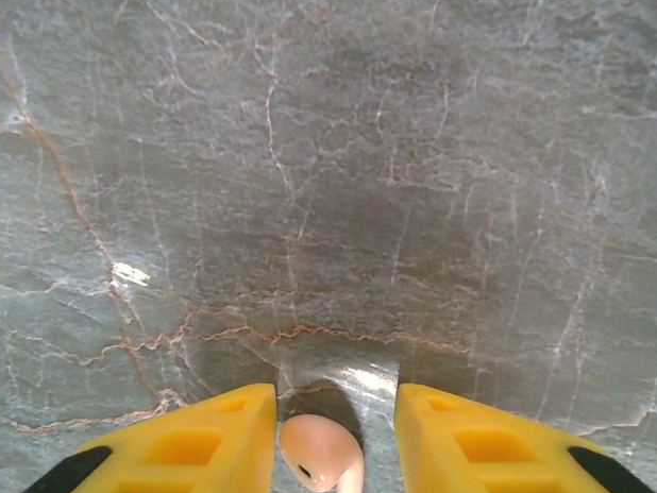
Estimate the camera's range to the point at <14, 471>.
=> approximately 10.9 cm
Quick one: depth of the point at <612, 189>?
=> approximately 7.4 cm
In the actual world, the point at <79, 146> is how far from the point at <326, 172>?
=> approximately 4.8 cm
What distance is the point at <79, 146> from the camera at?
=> approximately 8.0 cm
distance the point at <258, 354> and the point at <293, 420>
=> approximately 1.7 cm
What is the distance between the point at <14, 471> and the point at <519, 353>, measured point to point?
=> approximately 12.9 cm
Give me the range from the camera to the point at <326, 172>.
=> approximately 7.7 cm
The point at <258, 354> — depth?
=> approximately 9.1 cm
